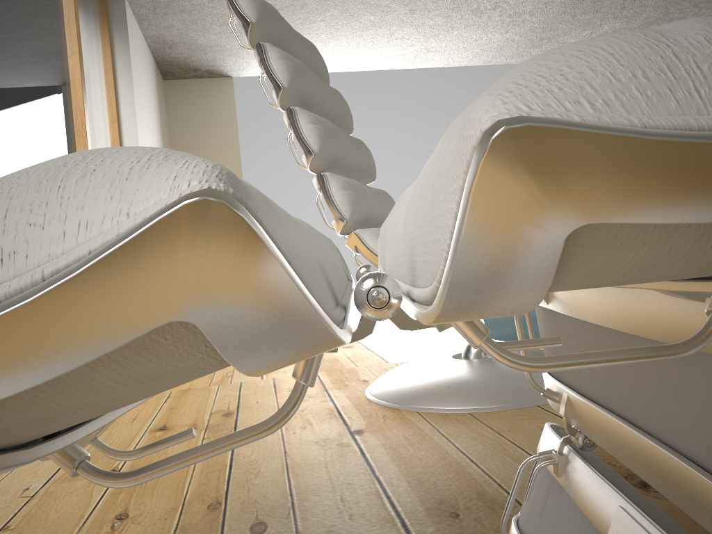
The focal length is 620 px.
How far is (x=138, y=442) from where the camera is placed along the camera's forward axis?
126 centimetres

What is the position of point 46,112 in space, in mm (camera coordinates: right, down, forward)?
(-1459, -638, 2904)

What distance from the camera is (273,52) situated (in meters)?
1.34

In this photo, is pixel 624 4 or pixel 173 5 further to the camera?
pixel 624 4

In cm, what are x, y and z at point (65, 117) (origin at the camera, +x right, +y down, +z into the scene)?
(-152, -69, 323)

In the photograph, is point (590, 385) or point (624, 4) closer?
point (590, 385)

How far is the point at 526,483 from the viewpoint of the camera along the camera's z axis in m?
0.85

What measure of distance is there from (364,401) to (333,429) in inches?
8.5

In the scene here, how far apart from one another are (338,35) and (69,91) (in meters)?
3.09

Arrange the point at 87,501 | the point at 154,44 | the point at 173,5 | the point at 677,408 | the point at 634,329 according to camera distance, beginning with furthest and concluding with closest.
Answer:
the point at 154,44
the point at 173,5
the point at 87,501
the point at 634,329
the point at 677,408

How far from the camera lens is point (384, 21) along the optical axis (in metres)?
5.63

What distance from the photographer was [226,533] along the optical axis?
78 centimetres

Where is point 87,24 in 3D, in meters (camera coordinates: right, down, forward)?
(-1.72, -1.44, 3.96)

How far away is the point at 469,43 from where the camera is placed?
255 inches

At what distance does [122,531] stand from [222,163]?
20.3 feet

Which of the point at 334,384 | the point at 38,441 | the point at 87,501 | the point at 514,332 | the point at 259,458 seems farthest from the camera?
the point at 514,332

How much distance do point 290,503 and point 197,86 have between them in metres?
6.46

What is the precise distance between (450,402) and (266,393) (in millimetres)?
561

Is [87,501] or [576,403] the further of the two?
[87,501]

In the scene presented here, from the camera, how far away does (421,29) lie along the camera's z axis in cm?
592

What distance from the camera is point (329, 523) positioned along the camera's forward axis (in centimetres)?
78

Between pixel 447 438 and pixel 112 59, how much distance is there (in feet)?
14.3

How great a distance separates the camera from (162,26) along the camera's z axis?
17.1 feet
